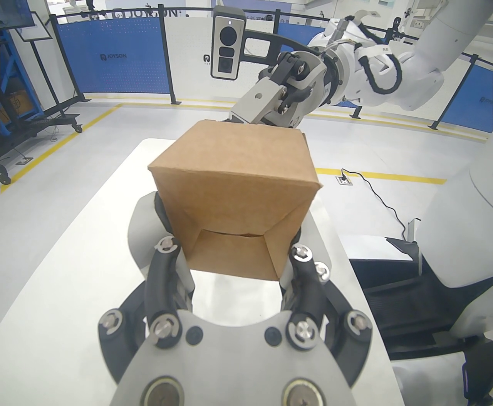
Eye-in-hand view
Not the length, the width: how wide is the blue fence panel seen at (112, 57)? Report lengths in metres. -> 0.94 m
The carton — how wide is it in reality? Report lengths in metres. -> 0.07 m
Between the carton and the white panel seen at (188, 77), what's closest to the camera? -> the carton
